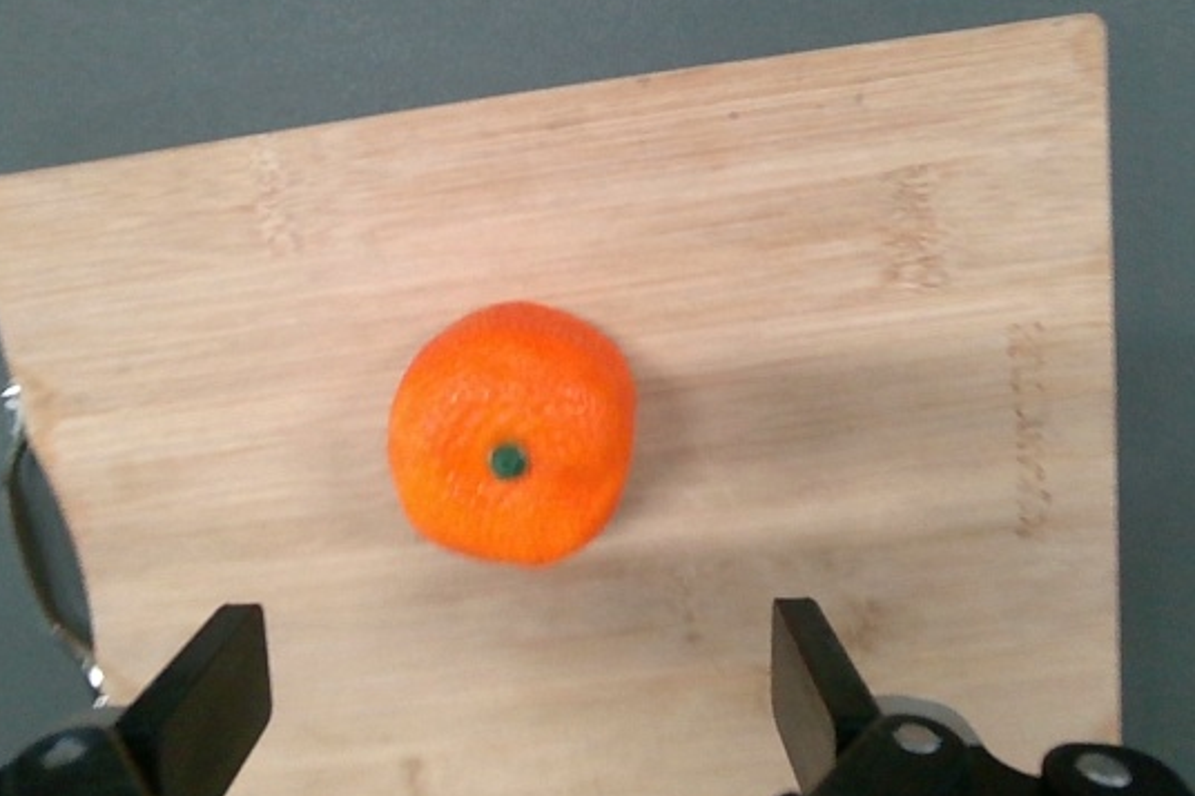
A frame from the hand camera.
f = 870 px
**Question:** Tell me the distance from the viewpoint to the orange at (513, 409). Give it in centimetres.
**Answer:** 20.7

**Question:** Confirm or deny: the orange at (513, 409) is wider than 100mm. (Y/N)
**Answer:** N

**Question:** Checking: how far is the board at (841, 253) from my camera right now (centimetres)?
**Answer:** 25.0

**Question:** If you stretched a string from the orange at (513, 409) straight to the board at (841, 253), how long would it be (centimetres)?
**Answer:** 10.9

